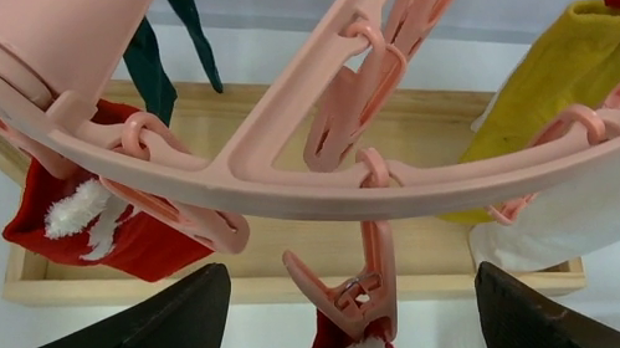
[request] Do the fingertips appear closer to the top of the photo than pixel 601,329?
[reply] Yes.
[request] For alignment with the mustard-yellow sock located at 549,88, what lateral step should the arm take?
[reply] Should be 11.2 cm to the right.
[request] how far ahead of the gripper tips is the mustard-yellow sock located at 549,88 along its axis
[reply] Approx. 14.6 cm.
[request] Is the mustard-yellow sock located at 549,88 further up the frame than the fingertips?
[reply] Yes.
